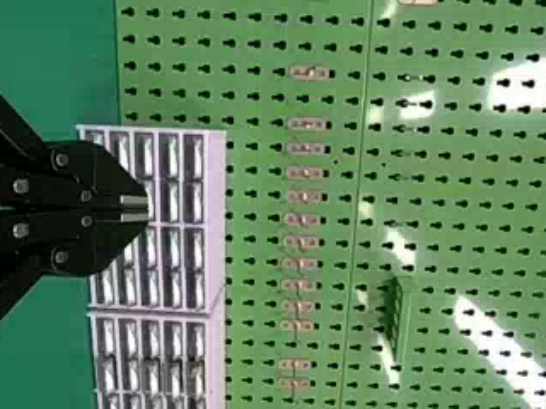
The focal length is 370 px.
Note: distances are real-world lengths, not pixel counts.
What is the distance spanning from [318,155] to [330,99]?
4.73 inches

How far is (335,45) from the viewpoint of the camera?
2.429 ft

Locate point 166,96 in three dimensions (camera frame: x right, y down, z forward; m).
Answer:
(-0.214, -0.219, 0.758)

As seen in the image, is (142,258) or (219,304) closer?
(142,258)

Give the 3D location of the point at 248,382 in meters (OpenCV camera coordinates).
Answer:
(-0.058, 0.427, 0.881)

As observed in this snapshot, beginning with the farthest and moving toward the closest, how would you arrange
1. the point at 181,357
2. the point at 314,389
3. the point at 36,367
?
1. the point at 314,389
2. the point at 181,357
3. the point at 36,367

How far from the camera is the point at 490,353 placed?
81.5cm

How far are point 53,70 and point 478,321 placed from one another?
0.948 m

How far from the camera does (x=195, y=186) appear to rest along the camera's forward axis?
0.626m

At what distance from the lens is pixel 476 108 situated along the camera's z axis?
739mm

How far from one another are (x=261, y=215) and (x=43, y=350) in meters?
0.441

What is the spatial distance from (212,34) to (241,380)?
0.766 metres

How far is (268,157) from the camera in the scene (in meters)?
0.767

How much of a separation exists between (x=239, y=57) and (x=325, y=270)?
0.477 meters

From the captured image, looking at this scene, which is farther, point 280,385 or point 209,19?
point 280,385

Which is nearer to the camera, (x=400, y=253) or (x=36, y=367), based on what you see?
(x=36, y=367)

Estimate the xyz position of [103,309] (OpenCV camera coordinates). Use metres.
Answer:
(-0.311, 0.193, 0.692)

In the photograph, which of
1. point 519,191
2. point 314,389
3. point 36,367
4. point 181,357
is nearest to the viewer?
point 36,367

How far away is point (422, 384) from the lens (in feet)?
2.765

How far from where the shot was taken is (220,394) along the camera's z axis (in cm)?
84.0

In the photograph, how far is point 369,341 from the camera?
2.726 ft

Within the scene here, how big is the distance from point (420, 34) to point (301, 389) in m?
0.817

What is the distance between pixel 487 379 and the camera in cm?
82.9
